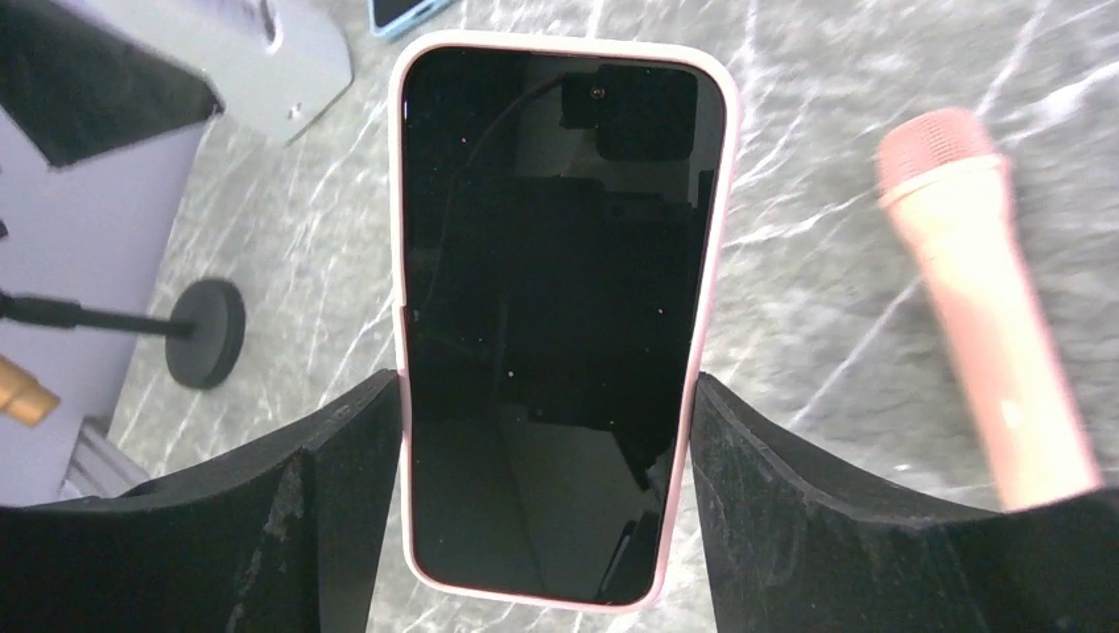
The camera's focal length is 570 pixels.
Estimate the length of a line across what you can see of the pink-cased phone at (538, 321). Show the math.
Physical size ≈ 7.4 cm
Endpoints: (393, 311), (705, 333)
Size in the image = √((705 - 393)² + (333 - 311)²) = 313 px
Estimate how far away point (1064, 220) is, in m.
0.251
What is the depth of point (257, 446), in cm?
9.5
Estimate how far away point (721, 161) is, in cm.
11.9
